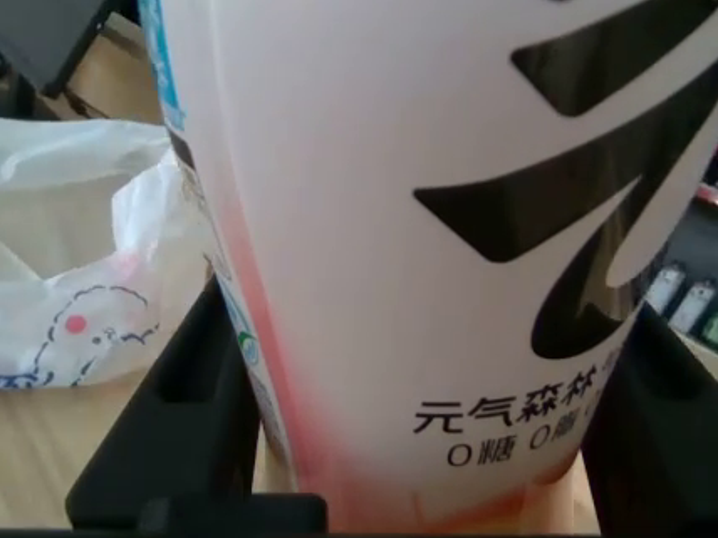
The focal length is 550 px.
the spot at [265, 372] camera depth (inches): 3
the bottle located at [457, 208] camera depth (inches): 2
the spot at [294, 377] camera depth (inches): 3
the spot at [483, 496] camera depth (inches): 3
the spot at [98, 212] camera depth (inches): 18
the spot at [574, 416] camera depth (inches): 3
